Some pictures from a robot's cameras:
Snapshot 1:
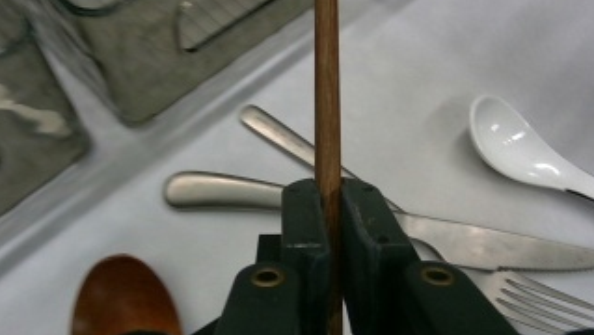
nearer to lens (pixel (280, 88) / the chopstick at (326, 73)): The chopstick at (326, 73).
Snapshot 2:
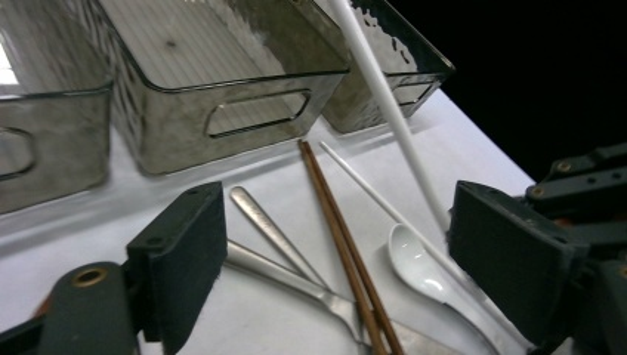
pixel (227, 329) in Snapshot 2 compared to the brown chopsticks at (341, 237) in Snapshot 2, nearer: Pixel (227, 329) in Snapshot 2.
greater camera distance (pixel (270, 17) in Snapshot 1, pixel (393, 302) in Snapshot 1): Pixel (270, 17) in Snapshot 1.
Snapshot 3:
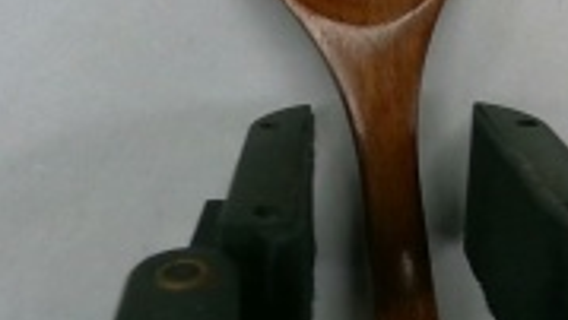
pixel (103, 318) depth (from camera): 11.2 centimeters.
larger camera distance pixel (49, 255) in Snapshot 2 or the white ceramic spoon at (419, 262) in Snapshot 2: The white ceramic spoon at (419, 262) in Snapshot 2.
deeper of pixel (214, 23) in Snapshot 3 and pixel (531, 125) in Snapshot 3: Pixel (214, 23) in Snapshot 3.
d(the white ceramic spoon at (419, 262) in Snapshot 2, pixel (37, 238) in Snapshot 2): 24.3 centimeters.
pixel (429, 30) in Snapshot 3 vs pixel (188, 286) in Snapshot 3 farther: Pixel (429, 30) in Snapshot 3.
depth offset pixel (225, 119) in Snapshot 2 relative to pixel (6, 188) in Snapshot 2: 8.6 centimeters.
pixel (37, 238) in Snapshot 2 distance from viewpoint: 16.1 centimeters.
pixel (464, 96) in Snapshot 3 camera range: 10.9 centimeters.
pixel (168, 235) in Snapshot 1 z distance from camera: 18.3 centimeters.
